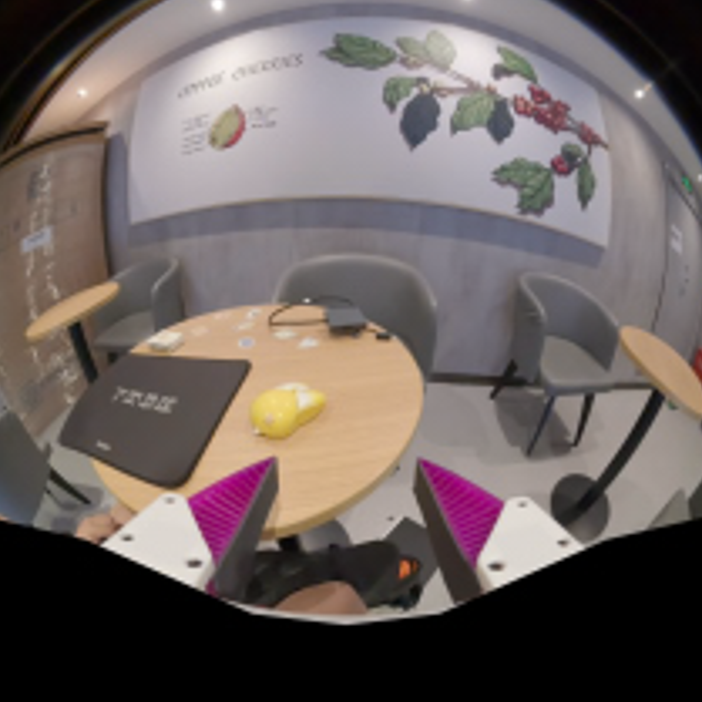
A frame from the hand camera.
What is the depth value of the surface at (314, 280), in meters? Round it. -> 1.23 meters.
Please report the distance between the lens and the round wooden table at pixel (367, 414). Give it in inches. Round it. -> 14 inches.
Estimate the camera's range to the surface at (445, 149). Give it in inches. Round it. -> 43 inches.
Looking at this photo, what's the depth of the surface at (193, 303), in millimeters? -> 1691 millimeters.
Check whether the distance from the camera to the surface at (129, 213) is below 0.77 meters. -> No.
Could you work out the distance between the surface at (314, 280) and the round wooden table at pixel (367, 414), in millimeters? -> 965 millimeters.
